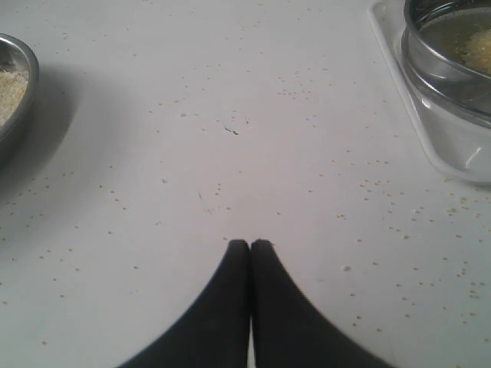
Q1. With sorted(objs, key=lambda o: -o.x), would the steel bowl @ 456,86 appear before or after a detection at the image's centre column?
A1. Before

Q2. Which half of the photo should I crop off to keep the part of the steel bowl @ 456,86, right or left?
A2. Left

